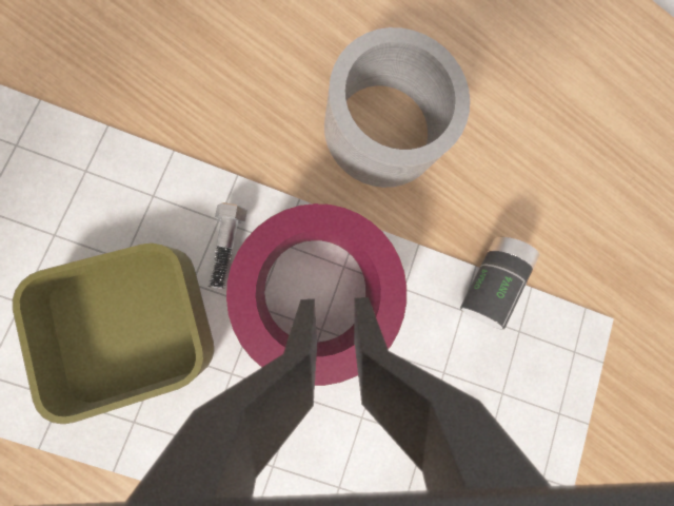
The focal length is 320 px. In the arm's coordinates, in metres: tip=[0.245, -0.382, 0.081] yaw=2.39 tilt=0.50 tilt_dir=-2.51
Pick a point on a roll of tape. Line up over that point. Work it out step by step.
Roll of tape: pixel (320, 226)
Spot straight below the gripper: (316, 299)
Offset right in the picture ≈ 0.002 m
Offset up in the picture ≈ 0.047 m
Picture right, in the arm's axes = (cos(yaw), sin(yaw)) = (cos(2.39), sin(2.39)) = (-0.731, 0.683)
Picture up, in the arm's axes = (-sin(yaw), cos(yaw)) = (-0.683, -0.731)
Move = offset right × picture right + offset up × picture up = 0.002 × (-0.731, 0.683) + 0.047 × (-0.683, -0.731) = (-0.034, -0.033) m
Goal = tip + move = (0.245, -0.382) + (-0.034, -0.033) = (0.211, -0.415) m
Length of the move = √((-0.034)² + (-0.033)²) = 0.047 m
Lined up before the move (within 0.02 m)? 0.047 ≥ 0.02, so no
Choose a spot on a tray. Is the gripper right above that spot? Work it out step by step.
Tray: pixel (111, 331)
Spot straight below the gripper: (316, 299)
Offset right in the picture ≈ -0.142 m
Offset up in the picture ≈ -0.016 m
Picture right, in the arm's axes = (cos(yaw), sin(yaw)) = (cos(2.39), sin(2.39)) = (-0.731, 0.683)
Picture up, in the arm's axes = (-sin(yaw), cos(yaw)) = (-0.683, -0.731)
Move = offset right × picture right + offset up × picture up = -0.142 × (-0.731, 0.683) + (-0.016) × (-0.683, -0.731) = (0.115, -0.085) m
Goal = tip + move = (0.245, -0.382) + (0.115, -0.085) = (0.360, -0.467) m
Length of the move = √(0.115² + (-0.085)²) = 0.143 m
Lined up (within 0.02 m)? 0.143 ≥ 0.02, so no
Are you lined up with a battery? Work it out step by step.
Battery: pixel (500, 281)
Spot straight below the gripper: (316, 299)
Offset right in the picture ≈ 0.128 m
Offset up in the picture ≈ 0.009 m
Picture right, in the arm's axes = (cos(yaw), sin(yaw)) = (cos(2.39), sin(2.39)) = (-0.731, 0.683)
Picture up, in the arm's axes = (-sin(yaw), cos(yaw)) = (-0.683, -0.731)
Move = offset right × picture right + offset up × picture up = 0.128 × (-0.731, 0.683) + 0.009 × (-0.683, -0.731) = (-0.100, 0.081) m
Goal = tip + move = (0.245, -0.382) + (-0.100, 0.081) = (0.145, -0.301) m
Length of the move = √((-0.100)² + 0.081²) = 0.129 m
Lined up (within 0.02 m)? 0.129 ≥ 0.02, so no
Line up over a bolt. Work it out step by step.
Bolt: pixel (225, 239)
Spot straight below the gripper: (316, 299)
Offset right in the picture ≈ -0.062 m
Offset up in the picture ≈ 0.045 m
Picture right, in the arm's axes = (cos(yaw), sin(yaw)) = (cos(2.39), sin(2.39)) = (-0.731, 0.683)
Picture up, in the arm's axes = (-sin(yaw), cos(yaw)) = (-0.683, -0.731)
Move = offset right × picture right + offset up × picture up = -0.062 × (-0.731, 0.683) + 0.045 × (-0.683, -0.731) = (0.015, -0.075) m
Goal = tip + move = (0.245, -0.382) + (0.015, -0.075) = (0.260, -0.457) m
Length of the move = √(0.015² + (-0.075)²) = 0.076 m
Lined up before the move (within 0.02 m)? 0.076 ≥ 0.02, so no
